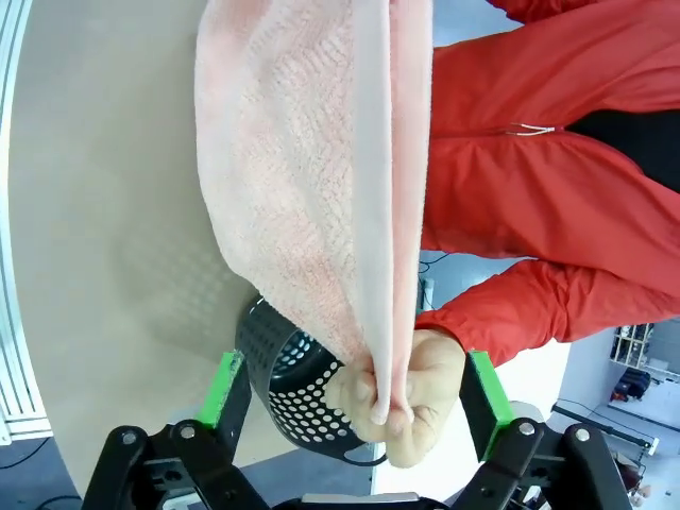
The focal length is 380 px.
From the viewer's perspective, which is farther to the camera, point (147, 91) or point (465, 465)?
point (465, 465)

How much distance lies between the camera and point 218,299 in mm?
596

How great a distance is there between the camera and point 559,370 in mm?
1525

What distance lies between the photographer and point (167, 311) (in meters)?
0.551

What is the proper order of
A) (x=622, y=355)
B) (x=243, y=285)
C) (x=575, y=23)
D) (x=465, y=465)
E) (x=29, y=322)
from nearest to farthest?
(x=575, y=23) < (x=29, y=322) < (x=243, y=285) < (x=465, y=465) < (x=622, y=355)

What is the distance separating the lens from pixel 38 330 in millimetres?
432

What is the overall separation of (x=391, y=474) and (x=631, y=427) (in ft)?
19.039

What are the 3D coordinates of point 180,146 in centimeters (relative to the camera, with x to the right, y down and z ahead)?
(-24.0, -17.3, 52.1)

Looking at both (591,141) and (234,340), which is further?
(234,340)

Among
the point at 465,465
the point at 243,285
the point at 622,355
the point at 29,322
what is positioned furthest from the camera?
the point at 622,355

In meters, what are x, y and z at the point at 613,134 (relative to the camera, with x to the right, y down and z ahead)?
(0.334, -0.158, 0.372)

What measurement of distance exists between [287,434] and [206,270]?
276mm

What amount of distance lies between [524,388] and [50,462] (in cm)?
205.6

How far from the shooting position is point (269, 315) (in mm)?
538

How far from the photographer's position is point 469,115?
50.3 centimetres

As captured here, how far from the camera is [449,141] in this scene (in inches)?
20.97

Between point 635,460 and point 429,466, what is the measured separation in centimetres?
475.1

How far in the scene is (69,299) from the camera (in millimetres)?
457

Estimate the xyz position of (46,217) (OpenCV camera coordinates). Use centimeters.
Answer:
(-41.1, -6.3, 42.1)

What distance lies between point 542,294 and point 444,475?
0.933 meters

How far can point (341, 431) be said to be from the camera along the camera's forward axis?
1.839ft

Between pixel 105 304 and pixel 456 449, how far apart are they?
110.1 centimetres

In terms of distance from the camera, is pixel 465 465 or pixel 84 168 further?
pixel 465 465
